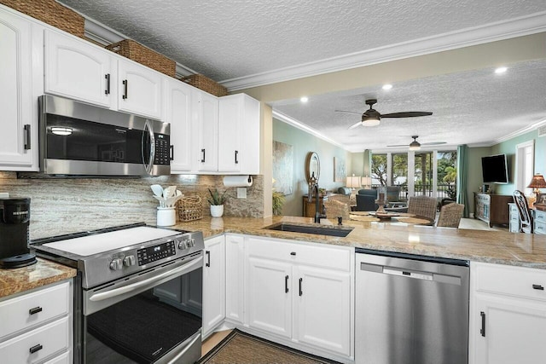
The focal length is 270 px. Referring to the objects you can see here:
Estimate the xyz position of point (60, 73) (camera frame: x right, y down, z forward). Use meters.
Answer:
(-1.24, -0.63, 1.59)

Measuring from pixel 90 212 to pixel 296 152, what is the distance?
441cm

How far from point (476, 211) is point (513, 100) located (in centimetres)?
603

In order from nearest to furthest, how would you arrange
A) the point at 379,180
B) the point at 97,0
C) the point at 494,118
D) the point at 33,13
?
the point at 33,13 < the point at 97,0 < the point at 494,118 < the point at 379,180

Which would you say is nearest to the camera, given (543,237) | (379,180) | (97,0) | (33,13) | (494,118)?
(33,13)

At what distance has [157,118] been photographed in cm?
220

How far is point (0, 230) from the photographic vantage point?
1354mm

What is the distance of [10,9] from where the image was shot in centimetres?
138

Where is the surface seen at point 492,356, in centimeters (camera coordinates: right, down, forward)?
(130, 104, 162)

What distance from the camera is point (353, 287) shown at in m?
1.96

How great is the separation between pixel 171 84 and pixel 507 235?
2999mm

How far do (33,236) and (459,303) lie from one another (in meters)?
2.71

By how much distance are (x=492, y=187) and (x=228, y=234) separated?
9.39 m

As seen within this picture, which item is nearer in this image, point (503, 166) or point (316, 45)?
point (316, 45)

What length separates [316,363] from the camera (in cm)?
204

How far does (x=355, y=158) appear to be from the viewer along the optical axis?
11.1 m

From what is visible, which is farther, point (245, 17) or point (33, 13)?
point (245, 17)

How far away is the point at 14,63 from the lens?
1407 millimetres

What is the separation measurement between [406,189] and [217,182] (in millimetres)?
8878

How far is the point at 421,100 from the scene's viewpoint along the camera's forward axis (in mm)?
4074

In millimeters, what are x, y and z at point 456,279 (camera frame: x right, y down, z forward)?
(1140, 603, 1691)

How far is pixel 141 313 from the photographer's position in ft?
5.32

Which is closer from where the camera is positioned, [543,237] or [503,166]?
[543,237]
